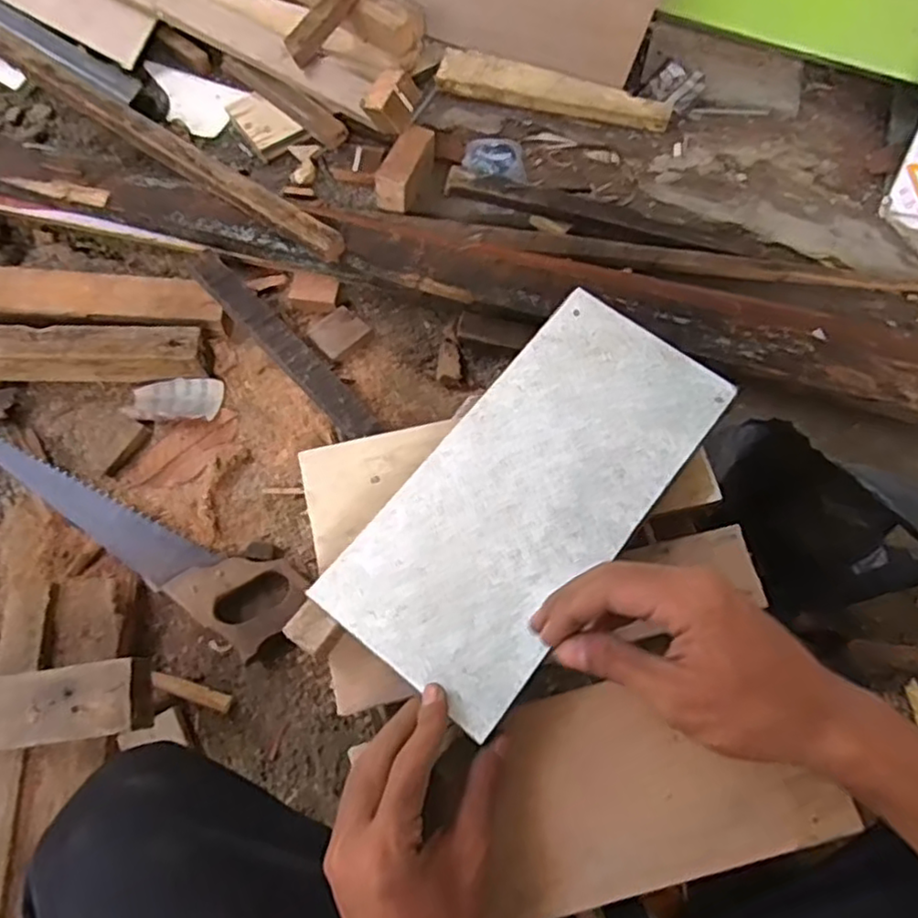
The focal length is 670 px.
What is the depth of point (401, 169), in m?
0.83
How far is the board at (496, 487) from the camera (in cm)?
42.7
